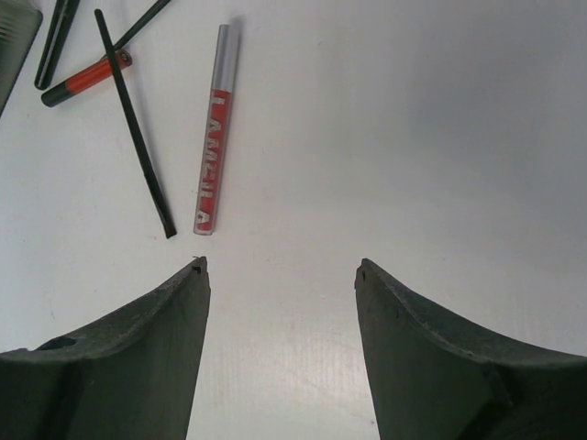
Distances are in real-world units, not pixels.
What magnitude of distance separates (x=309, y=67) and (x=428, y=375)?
0.19 m

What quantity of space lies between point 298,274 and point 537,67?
158mm

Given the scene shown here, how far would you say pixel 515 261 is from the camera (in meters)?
0.18

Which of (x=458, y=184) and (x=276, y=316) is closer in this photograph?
(x=458, y=184)

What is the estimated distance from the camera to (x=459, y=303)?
0.20 meters

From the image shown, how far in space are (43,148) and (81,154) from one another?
58mm

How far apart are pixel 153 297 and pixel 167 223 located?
0.619ft

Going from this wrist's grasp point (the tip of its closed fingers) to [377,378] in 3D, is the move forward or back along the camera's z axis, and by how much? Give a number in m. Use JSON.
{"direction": "back", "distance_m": 0.034}

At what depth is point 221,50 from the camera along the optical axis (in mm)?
245

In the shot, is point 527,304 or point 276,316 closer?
point 527,304

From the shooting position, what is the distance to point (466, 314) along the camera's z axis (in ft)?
0.64

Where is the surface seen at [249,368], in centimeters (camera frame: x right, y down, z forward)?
(-2.9, 9.7, 25.9)

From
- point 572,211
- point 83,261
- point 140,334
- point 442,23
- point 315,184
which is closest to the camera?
point 140,334

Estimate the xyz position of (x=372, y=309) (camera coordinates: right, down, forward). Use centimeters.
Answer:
(2.4, 2.7, 12.1)

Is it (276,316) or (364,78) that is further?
(276,316)

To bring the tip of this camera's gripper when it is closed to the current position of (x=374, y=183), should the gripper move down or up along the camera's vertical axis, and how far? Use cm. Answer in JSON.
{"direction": "up", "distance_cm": 3.6}

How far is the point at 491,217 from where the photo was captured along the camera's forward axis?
18.7 cm

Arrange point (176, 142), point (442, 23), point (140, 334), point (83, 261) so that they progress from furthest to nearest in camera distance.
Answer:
point (83, 261)
point (176, 142)
point (442, 23)
point (140, 334)

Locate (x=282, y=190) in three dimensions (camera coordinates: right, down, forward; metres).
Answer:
(-0.007, -0.018, 0.240)

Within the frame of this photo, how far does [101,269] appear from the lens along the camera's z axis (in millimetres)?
328

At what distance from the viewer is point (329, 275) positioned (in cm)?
22.8

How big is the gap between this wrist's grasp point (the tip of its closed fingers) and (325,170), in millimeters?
92

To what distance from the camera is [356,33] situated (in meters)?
0.21

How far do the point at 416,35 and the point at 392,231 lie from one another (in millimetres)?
100

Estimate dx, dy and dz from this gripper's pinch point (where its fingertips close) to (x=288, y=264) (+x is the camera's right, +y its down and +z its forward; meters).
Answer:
(0.001, 0.010, 0.091)

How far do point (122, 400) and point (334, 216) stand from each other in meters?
0.17

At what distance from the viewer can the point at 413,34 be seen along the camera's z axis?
0.20 m
